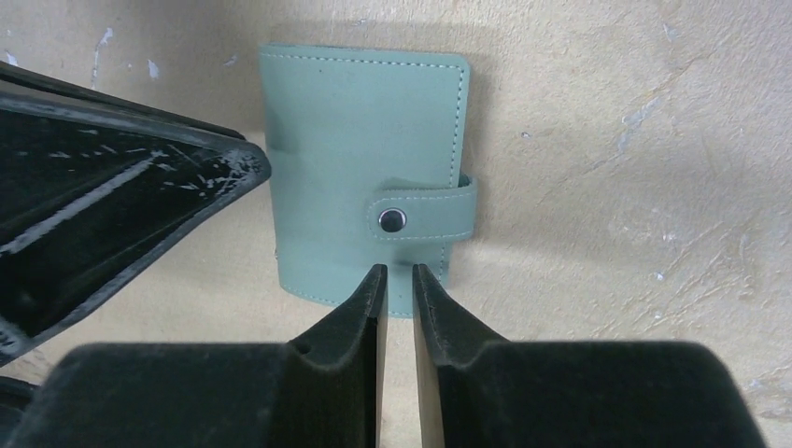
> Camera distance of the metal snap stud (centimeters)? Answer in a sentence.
Looking through the camera, the metal snap stud is about 14.9 centimetres away.
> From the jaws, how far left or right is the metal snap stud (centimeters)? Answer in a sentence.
The left/right displacement of the metal snap stud relative to the tool tip is 0.3 centimetres to the left.
